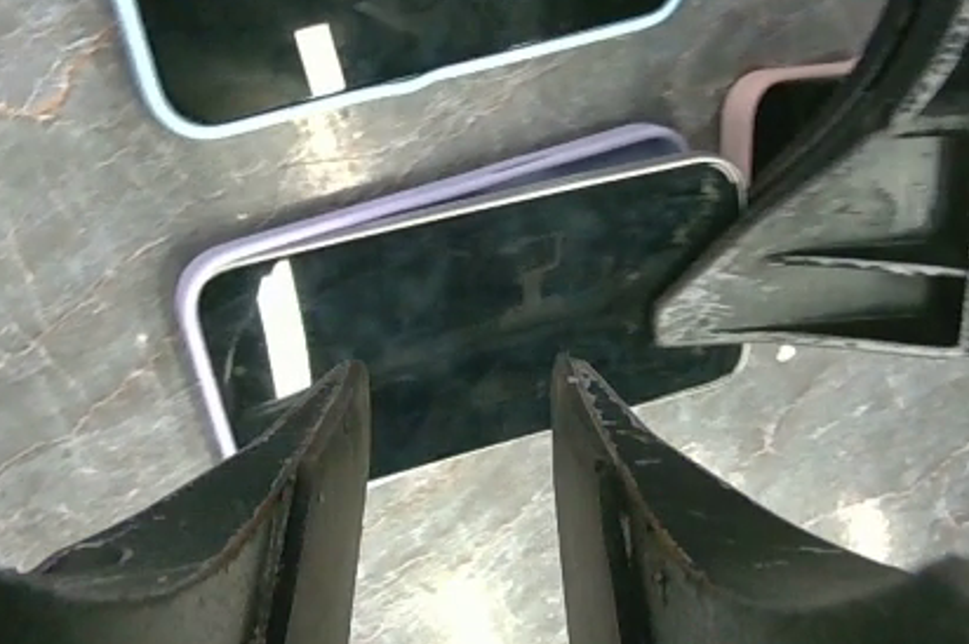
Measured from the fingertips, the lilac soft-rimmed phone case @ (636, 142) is 5.5 in away.
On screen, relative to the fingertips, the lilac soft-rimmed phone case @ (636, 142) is higher.
